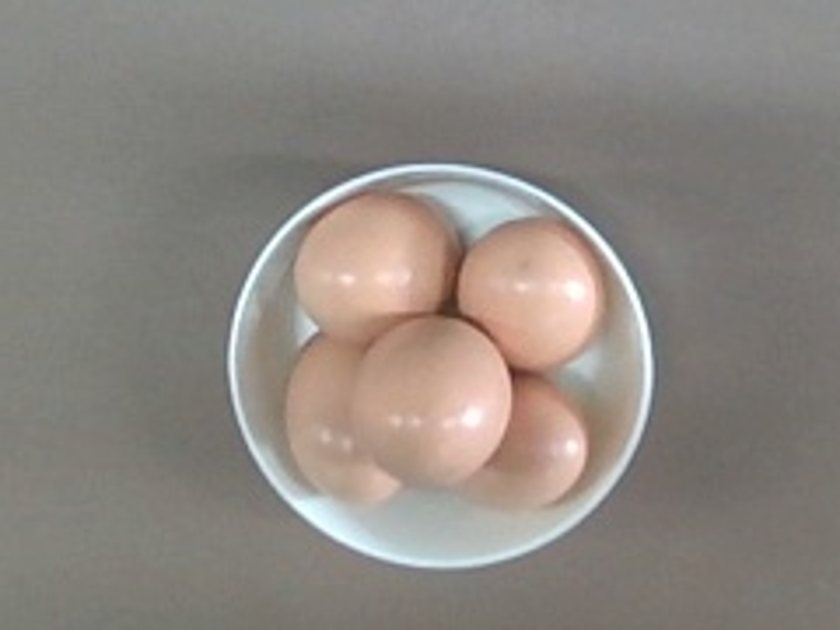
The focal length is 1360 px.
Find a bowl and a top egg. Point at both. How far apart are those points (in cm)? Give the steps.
Bowl: at (418, 530), depth ≈ 40.1 cm
Top egg: at (379, 260), depth ≈ 36.8 cm
Gap across the image ≈ 7.9 cm
Depth gap = 40.1 - 36.8 = 3.3 cm
Distance = √(gap across the image² + depth gap²) = √(7.9² + 3.3²) = 8.6 cm
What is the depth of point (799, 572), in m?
0.439
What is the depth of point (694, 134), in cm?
40.5
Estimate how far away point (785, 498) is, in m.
0.433
